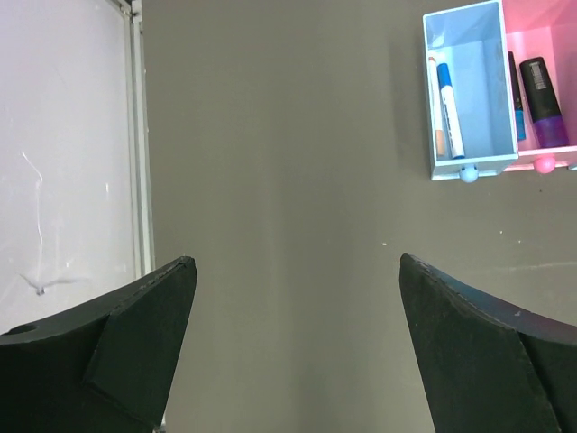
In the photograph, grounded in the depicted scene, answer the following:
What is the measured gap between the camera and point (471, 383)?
0.09 metres

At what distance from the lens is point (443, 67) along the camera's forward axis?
0.42 meters

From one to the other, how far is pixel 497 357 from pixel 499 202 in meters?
0.38

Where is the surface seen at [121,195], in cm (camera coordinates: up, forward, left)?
(3.5, 56.0, 27.5)

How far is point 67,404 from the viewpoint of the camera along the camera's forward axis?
0.226 feet

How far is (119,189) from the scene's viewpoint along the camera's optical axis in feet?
1.83

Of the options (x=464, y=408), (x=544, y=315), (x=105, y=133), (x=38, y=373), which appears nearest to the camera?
(x=38, y=373)

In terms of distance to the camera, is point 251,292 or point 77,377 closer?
point 77,377

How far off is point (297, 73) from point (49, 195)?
0.36 metres

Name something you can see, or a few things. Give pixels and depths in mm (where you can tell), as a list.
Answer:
- pink bin (541, 156): 344 mm
- thin white-orange pen (437, 135)
- purple-black highlighter (545, 112): 380 mm
- metal rail (138, 135): 579 mm
- dark marker (516, 100)
- blue-white pen (448, 107): 410 mm

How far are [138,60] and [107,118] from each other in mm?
120

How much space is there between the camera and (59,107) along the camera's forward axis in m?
0.47

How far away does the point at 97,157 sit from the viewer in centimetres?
52.2

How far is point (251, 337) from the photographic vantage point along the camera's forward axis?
1.499 ft

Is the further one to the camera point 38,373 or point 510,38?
point 510,38

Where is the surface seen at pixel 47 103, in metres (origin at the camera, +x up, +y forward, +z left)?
(0.147, 0.449, 0.317)

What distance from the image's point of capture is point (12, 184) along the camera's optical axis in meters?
0.40

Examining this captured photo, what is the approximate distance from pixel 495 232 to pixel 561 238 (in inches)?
2.61
